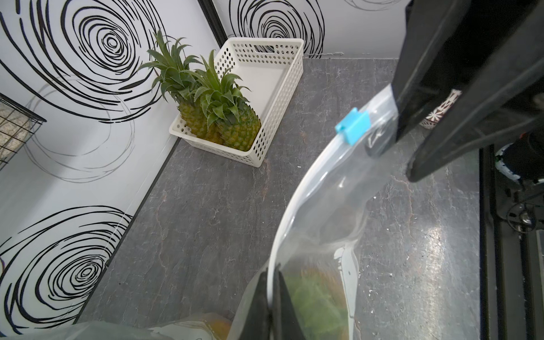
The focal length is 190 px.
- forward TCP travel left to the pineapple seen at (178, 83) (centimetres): 34.0
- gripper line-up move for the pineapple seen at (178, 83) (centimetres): left 17.8, up 6.5
